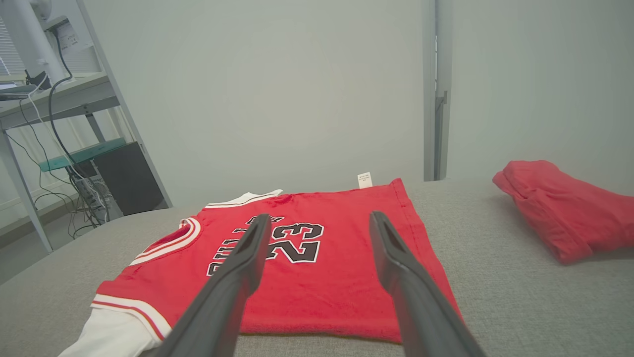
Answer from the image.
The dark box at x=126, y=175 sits one hundred fifty-three centimetres from the camera.
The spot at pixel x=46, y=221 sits one hundred ninety-two centimetres from the camera.
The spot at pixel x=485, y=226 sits thirty-one centimetres from the camera.
